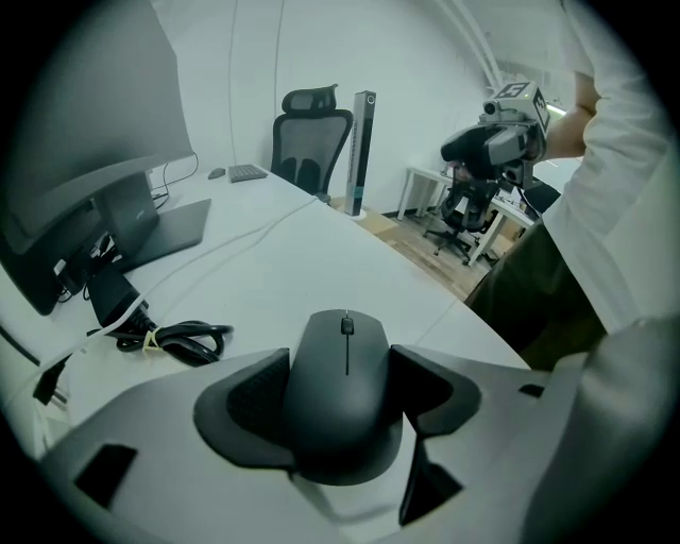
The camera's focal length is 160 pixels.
Who's farther from the camera here, the computer mouse at pixel column 345, row 389 or the spot at pixel column 234, row 140? Reply in plain English. Answer: For the computer mouse at pixel column 345, row 389 versus the spot at pixel column 234, row 140, the deeper object is the spot at pixel column 234, row 140.
Who's farther from the camera here, the spot at pixel column 455, row 224 or the spot at pixel column 439, row 284? Reply in plain English. Answer: For the spot at pixel column 455, row 224 versus the spot at pixel column 439, row 284, the deeper object is the spot at pixel column 455, row 224.
Who's farther from the camera here, the spot at pixel column 405, row 129 or the white desk at pixel column 276, row 267? Reply in plain English. Answer: For the spot at pixel column 405, row 129 versus the white desk at pixel column 276, row 267, the deeper object is the spot at pixel column 405, row 129.
Who's farther from the camera here, the spot at pixel column 408, row 142 or the spot at pixel column 380, row 408? Reply in plain English. Answer: For the spot at pixel column 408, row 142 versus the spot at pixel column 380, row 408, the deeper object is the spot at pixel column 408, row 142.
